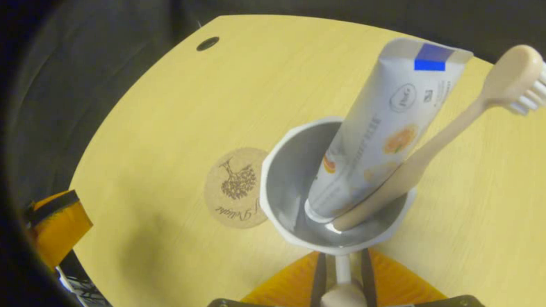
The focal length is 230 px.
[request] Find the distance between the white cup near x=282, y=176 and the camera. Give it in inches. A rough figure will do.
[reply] Estimated at 6 in.
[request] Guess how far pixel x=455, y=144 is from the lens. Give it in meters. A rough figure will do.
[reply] Pixel x=455, y=144 sits about 0.18 m away.
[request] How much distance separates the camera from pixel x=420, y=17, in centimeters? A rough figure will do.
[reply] Maybe 26 cm.
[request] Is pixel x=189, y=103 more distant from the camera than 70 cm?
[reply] No
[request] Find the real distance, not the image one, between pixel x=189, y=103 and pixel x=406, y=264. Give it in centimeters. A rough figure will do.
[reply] I get 38 cm.
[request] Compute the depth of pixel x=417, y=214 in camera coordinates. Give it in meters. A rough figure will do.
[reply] Its depth is about 0.16 m.
